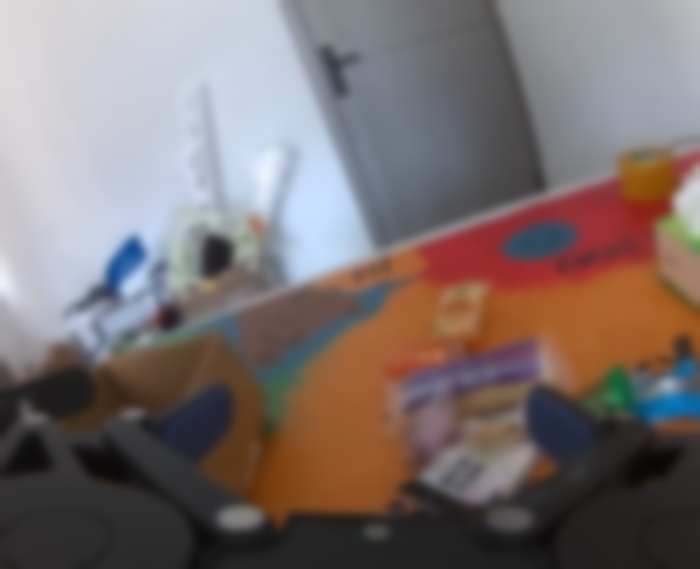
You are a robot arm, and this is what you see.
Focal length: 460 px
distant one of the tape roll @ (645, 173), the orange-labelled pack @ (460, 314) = the tape roll
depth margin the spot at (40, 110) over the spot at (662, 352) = 1.47 m
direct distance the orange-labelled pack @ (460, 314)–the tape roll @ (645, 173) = 0.31 m
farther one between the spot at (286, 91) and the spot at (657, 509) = the spot at (286, 91)
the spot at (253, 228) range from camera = 1.72 m
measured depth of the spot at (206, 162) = 1.82 m
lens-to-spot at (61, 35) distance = 1.60 m
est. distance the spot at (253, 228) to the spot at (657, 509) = 1.74 m
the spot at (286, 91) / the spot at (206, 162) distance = 0.45 m
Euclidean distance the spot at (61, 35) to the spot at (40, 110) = 0.38 m
